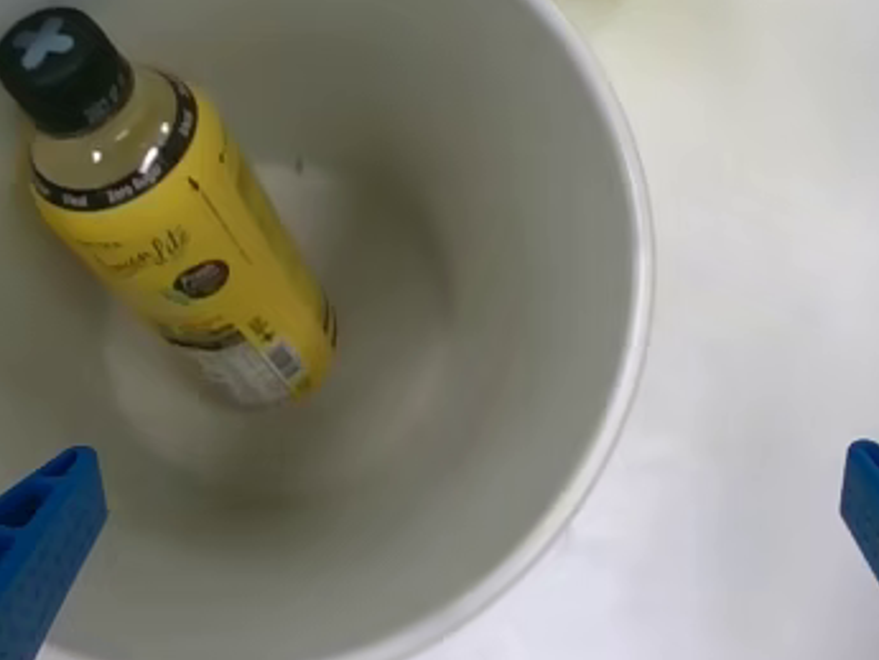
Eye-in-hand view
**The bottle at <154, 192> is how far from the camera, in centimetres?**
29.0 cm.

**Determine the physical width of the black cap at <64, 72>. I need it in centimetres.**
2.8 cm.

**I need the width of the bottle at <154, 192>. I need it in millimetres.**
58 mm.

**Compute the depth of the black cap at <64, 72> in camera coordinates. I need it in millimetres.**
266 mm.

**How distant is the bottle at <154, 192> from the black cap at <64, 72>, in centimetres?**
4.3 cm.

